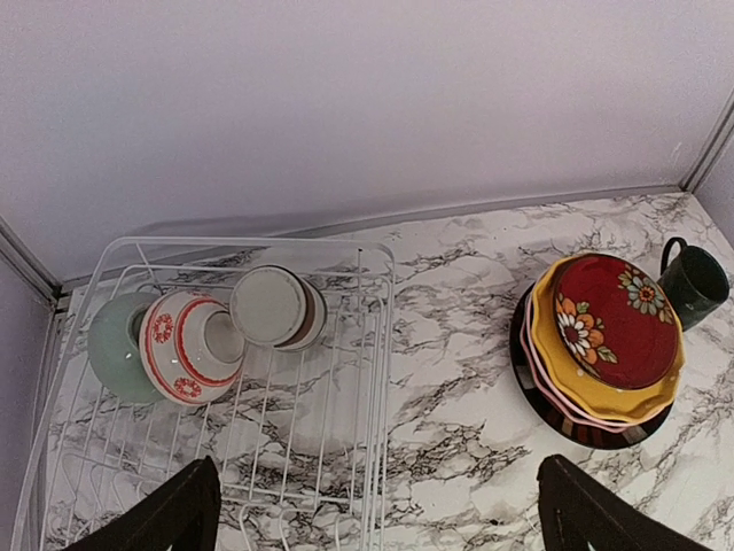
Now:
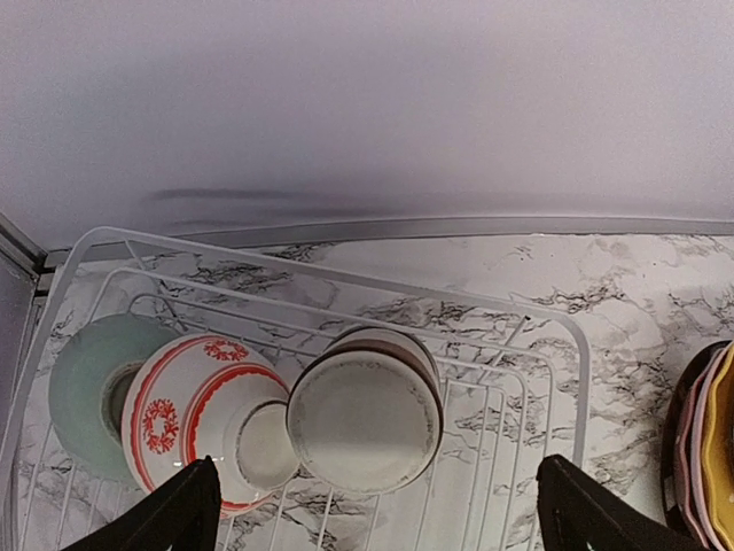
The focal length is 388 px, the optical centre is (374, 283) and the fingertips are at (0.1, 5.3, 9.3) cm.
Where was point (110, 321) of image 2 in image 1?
[128, 294]
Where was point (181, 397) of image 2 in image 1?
[174, 312]
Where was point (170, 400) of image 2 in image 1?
[168, 313]
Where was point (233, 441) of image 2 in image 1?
[202, 330]
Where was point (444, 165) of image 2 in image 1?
[330, 186]
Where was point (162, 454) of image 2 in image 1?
[163, 342]
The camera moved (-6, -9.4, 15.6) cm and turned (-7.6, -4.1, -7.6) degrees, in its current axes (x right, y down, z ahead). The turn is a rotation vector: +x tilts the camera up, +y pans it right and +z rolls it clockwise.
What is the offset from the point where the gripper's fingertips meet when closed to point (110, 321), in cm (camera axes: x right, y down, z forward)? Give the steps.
In image 1: (128, 294)
Lens distortion: too large to triangulate
Depth by eye ≈ 21.0 cm
Right of the camera ≈ -17.0 cm
Down from the camera ≈ 2.5 cm
Offset = (right, down, depth) - fingertips = (-17.0, 2.5, 21.0) - (0.1, 5.3, 9.3) = (-17.1, -2.8, 11.7) cm
Between the fingers? no
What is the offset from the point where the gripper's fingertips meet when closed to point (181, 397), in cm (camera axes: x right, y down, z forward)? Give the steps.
In image 1: (174, 312)
Lens distortion: too large to triangulate
Depth by eye ≈ 16.5 cm
Right of the camera ≈ -9.2 cm
Down from the camera ≈ 5.5 cm
Offset = (right, down, depth) - fingertips = (-9.2, 5.5, 16.5) - (0.1, 5.3, 9.3) = (-9.3, 0.2, 7.2) cm
Between the fingers? no
